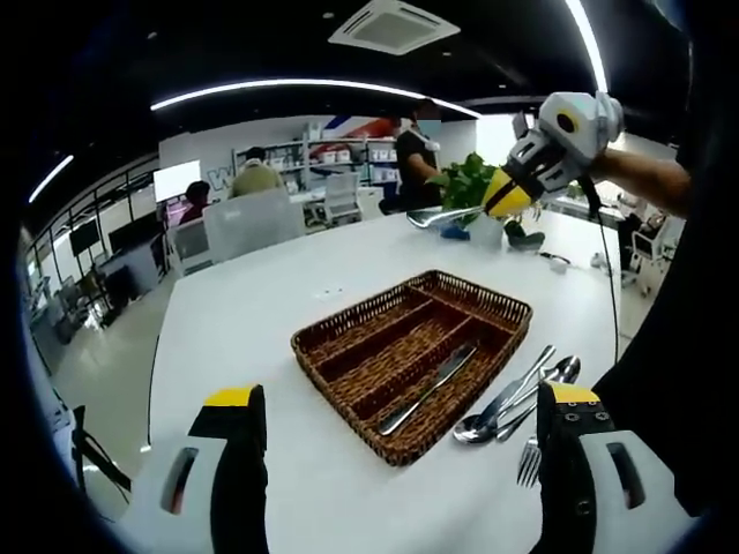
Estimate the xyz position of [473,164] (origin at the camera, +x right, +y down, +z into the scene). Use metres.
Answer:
(0.295, -0.429, 0.769)

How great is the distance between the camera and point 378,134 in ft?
14.384

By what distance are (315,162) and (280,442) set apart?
14.855ft

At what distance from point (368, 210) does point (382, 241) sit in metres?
2.112

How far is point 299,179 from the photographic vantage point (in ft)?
12.896

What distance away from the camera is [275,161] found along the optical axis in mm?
3526

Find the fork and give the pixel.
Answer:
(443, 216)

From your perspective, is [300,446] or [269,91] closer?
[300,446]

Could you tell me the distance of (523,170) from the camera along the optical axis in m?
0.218

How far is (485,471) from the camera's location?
0.196 metres

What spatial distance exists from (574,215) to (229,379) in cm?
357.0

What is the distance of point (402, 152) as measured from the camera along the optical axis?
1381 mm

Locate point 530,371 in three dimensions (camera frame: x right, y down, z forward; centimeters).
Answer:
(21.8, 13.8, 32.2)

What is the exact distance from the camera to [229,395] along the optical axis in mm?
76

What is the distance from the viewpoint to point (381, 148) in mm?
4409

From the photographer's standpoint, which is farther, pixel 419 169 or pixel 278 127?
pixel 278 127

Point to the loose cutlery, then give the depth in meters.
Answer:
(510,402), 0.278 meters

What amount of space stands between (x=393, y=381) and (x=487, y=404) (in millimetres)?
134

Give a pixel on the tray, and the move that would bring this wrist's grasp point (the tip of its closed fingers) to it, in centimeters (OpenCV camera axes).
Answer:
(398, 427), offset (1.1, 12.5, 13.6)

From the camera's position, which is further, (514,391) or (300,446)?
(514,391)
